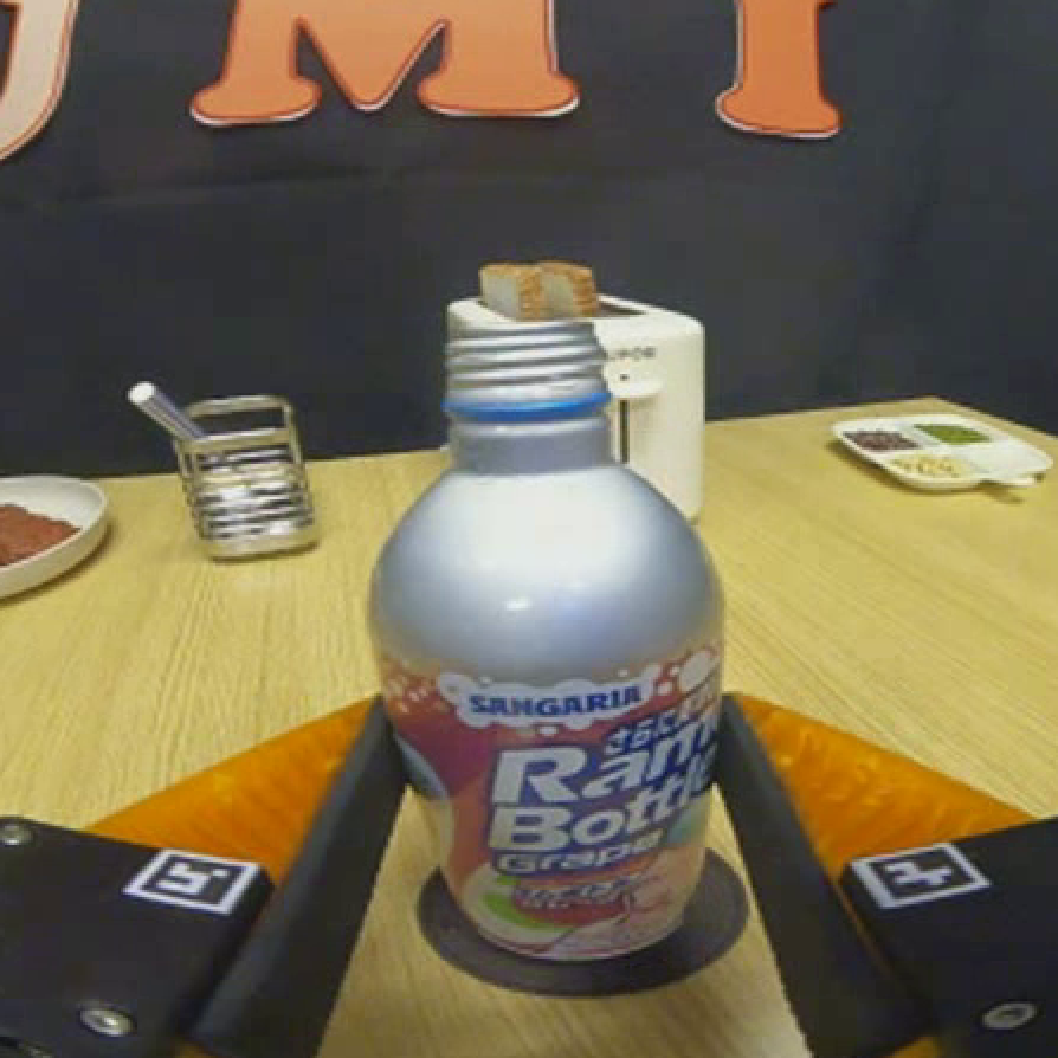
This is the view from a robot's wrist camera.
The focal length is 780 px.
1. Give your best guess for how wide the bottle at (543, 585) is.
A. 3.5 cm
B. 1.4 cm
C. 5.5 cm
D. 2.2 cm
C
2. Estimate the camera's range to the bottle at (543, 585).
A. 10.8 cm
B. 21.0 cm
A
